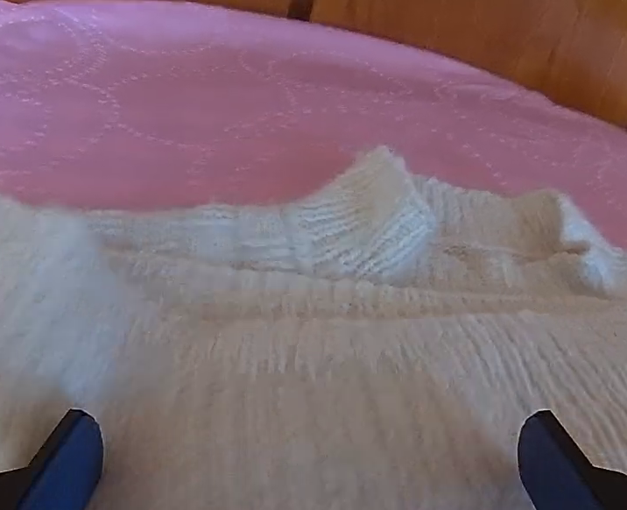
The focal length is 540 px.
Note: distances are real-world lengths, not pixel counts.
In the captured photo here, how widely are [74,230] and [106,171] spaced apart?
0.221 ft

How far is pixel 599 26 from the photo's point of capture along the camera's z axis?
0.465m

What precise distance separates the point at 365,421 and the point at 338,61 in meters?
0.304

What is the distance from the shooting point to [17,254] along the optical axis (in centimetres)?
13.6

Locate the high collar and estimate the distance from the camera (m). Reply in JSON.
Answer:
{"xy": [373, 212], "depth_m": 0.207}

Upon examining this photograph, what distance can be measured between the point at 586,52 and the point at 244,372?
0.521 meters

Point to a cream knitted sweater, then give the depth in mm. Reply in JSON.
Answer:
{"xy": [312, 387], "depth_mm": 134}

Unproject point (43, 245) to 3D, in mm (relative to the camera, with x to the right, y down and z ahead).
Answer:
(-77, -3, 141)

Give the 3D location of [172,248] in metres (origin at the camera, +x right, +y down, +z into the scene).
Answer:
(-0.047, -0.002, 0.176)

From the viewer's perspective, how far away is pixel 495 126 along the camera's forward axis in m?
0.360

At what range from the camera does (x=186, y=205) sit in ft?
0.672

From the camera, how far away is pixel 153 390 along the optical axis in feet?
0.409

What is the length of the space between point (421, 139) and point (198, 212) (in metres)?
0.165

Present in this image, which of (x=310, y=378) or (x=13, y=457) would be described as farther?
(x=310, y=378)

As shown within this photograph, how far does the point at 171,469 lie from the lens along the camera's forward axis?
0.357 ft

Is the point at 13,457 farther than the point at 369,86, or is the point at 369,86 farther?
the point at 369,86

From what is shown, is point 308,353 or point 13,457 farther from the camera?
point 308,353

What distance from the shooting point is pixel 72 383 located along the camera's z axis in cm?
11.8

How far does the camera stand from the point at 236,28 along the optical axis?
37.1 cm
